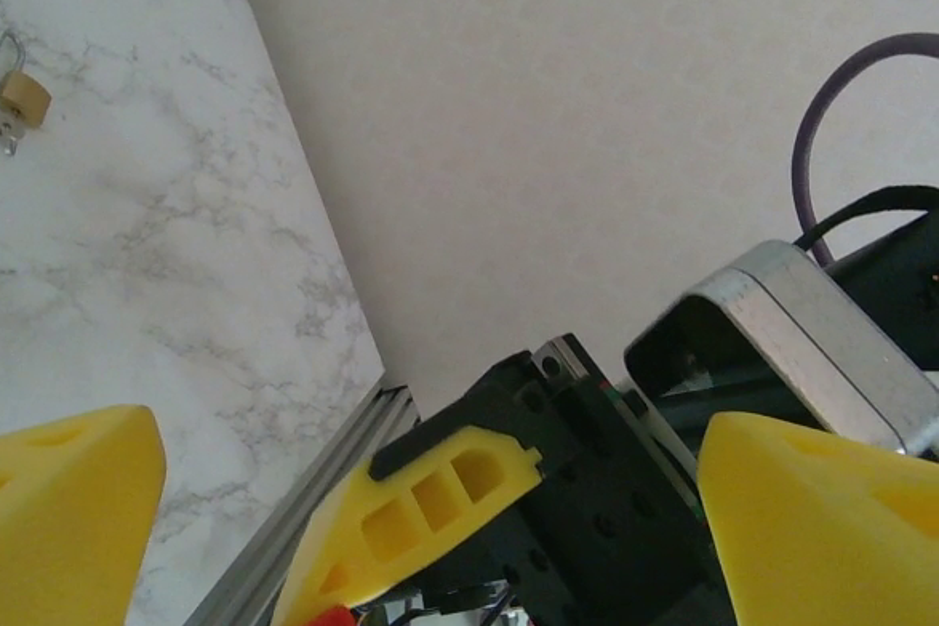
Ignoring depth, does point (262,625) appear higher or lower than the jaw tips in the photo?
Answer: lower
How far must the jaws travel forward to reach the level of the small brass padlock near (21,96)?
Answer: 26.4 centimetres
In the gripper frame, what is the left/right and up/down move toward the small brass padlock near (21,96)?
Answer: left: 22.7 centimetres, down: 2.3 centimetres
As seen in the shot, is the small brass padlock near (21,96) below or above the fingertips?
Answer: above
